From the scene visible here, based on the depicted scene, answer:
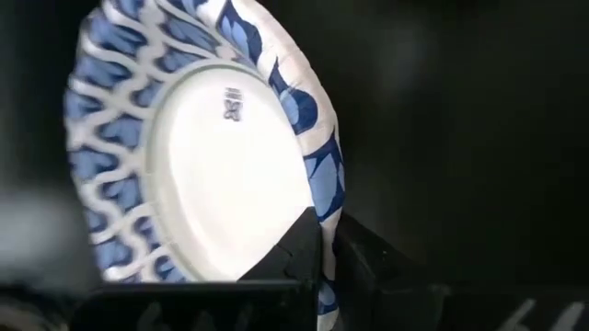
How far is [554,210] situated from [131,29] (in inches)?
8.60

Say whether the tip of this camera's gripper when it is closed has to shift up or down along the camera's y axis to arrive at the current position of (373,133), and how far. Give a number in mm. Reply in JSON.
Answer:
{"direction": "up", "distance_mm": 38}

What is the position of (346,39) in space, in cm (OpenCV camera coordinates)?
(2.5, -6.7, 15.3)

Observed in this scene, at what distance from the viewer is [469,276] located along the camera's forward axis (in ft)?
0.528

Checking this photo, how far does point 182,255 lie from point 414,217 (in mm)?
138

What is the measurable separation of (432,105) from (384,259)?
0.108m

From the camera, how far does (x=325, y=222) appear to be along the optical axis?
0.088 m

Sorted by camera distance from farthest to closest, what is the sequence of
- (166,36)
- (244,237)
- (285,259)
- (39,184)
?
(39,184) > (244,237) > (166,36) > (285,259)

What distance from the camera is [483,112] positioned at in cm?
14.3

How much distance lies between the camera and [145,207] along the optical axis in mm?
179

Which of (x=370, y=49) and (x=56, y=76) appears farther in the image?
(x=56, y=76)

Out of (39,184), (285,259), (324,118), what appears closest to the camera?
(285,259)

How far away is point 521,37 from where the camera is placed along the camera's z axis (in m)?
0.132

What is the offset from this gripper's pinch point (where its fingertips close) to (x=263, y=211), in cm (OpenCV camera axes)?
(-2.8, 0.4, 5.0)

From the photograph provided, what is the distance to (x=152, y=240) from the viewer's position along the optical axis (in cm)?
17.7

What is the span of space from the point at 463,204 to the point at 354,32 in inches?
4.13

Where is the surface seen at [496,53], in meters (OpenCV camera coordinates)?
(0.092, -0.053, 0.137)

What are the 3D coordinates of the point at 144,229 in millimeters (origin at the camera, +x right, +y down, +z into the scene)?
(-91, 36, 176)

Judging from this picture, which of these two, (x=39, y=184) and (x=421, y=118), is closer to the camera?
(x=421, y=118)

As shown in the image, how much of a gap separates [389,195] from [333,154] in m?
0.087

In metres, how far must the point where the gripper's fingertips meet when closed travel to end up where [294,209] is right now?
0.038

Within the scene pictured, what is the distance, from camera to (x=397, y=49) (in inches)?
5.81

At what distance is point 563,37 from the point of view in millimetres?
128

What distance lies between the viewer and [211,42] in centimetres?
13.5

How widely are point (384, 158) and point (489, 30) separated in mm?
76

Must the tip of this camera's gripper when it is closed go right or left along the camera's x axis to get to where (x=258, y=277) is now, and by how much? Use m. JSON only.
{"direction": "left", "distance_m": 0.018}
